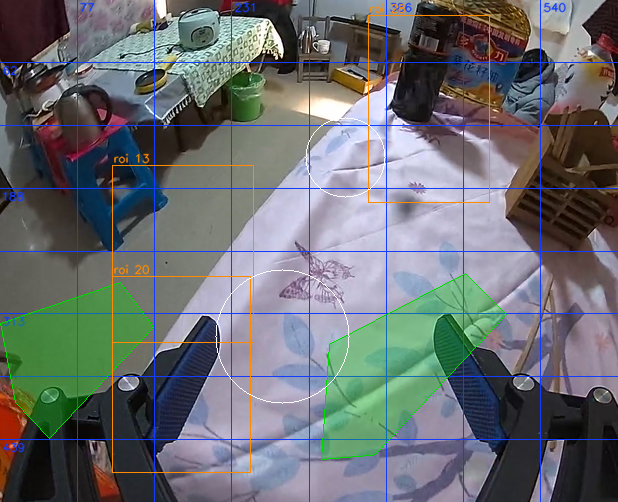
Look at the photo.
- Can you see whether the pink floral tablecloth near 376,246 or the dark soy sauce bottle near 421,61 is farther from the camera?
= dark soy sauce bottle
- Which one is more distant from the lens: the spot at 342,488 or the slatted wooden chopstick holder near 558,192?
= slatted wooden chopstick holder near 558,192
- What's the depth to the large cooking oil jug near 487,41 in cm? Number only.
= 38.9
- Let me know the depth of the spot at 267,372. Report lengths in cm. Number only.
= 24.9
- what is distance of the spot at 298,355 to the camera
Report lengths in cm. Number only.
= 26.1
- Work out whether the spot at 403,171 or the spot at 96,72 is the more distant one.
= spot at 96,72
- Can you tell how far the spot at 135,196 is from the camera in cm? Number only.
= 118.3
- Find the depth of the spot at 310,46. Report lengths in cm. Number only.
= 195.4
